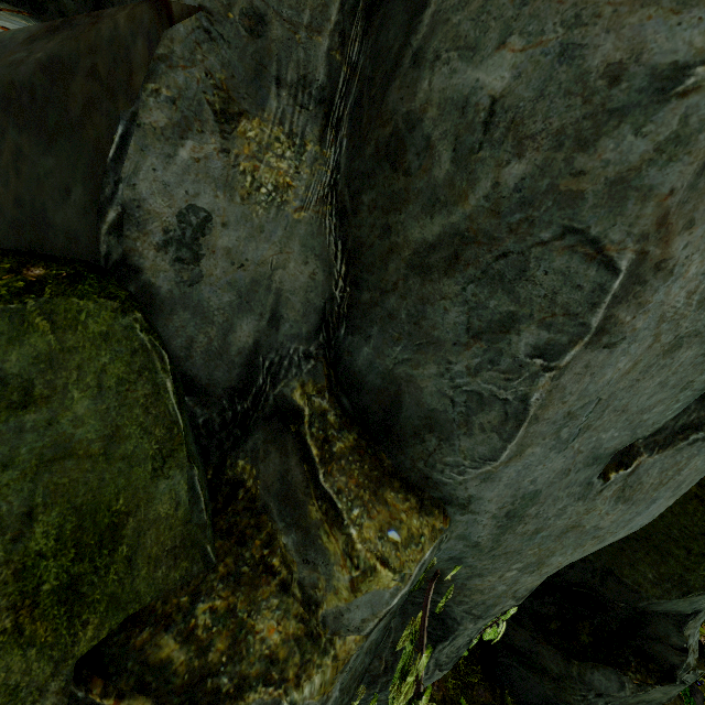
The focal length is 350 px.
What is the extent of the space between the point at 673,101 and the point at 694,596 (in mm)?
5095

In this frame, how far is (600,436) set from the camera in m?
1.77

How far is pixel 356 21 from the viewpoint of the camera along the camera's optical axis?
1.57 metres

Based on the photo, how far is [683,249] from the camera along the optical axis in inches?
43.9

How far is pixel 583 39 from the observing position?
0.97m

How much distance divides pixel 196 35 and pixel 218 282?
0.95 meters

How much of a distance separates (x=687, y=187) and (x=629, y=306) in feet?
1.23

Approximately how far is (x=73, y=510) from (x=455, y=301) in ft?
5.14

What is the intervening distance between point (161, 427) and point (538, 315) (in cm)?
147

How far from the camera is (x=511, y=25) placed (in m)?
1.04

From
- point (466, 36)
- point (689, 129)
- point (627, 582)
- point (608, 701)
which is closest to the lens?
point (689, 129)

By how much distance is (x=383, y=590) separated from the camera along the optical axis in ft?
4.76

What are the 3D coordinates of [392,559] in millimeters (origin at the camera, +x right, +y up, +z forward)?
(170, -873, 1489)

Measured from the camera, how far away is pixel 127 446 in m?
1.28

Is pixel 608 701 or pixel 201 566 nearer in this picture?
pixel 201 566

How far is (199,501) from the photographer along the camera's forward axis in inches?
56.7

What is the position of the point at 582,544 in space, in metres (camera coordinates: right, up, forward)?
(1.57, -1.31, 2.40)

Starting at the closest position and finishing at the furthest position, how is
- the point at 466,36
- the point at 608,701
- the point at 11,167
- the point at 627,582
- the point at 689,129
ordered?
the point at 689,129, the point at 466,36, the point at 11,167, the point at 627,582, the point at 608,701

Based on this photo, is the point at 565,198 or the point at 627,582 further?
the point at 627,582

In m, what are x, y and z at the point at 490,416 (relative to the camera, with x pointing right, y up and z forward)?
(0.60, -0.28, 1.52)

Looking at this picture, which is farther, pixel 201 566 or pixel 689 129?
pixel 201 566

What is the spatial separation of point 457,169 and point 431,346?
69 cm

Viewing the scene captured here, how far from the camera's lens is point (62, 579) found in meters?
1.17
